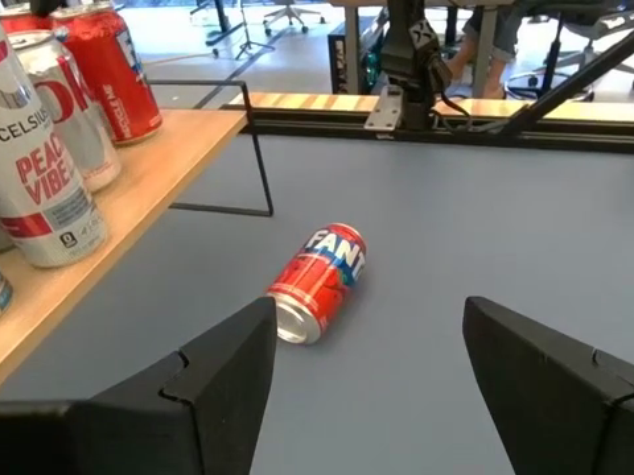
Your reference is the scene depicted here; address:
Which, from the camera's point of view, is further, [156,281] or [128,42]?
[156,281]

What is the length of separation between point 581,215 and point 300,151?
40.8 centimetres

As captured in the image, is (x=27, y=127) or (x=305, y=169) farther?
(x=305, y=169)

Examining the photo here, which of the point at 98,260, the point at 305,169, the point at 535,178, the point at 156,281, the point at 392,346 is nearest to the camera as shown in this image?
the point at 98,260

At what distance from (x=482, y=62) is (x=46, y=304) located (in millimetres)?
1956

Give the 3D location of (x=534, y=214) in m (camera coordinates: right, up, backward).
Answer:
(0.262, 0.028, -0.506)

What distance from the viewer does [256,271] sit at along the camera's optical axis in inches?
19.00

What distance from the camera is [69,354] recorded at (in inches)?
16.44

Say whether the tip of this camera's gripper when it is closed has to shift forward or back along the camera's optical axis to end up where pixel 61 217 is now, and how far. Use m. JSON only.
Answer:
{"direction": "forward", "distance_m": 0.167}

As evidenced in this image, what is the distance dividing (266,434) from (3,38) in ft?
1.006

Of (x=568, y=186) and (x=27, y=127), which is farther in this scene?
(x=568, y=186)

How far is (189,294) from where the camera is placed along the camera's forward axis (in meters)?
0.464

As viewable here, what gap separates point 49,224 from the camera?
0.895 feet

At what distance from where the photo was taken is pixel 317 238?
0.423 metres

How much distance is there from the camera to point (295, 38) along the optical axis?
3707mm

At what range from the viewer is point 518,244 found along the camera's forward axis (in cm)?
46.9

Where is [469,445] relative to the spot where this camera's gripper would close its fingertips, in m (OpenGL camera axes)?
(0.099, -0.134, -0.200)

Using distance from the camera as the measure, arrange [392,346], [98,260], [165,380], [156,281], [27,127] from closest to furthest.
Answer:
[165,380]
[27,127]
[98,260]
[392,346]
[156,281]

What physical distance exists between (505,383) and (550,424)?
0.048ft

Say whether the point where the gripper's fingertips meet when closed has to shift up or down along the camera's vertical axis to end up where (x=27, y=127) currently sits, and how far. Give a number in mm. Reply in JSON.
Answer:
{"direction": "up", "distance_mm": 82}

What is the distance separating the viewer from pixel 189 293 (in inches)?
18.33

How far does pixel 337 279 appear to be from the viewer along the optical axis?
0.396 metres

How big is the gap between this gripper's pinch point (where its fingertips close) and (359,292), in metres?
0.334

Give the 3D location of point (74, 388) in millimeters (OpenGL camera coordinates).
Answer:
(-216, -135, -385)

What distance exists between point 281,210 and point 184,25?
4.165 m

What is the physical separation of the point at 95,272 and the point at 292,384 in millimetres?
180

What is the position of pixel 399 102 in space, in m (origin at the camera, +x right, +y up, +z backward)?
(0.142, 0.232, -0.730)
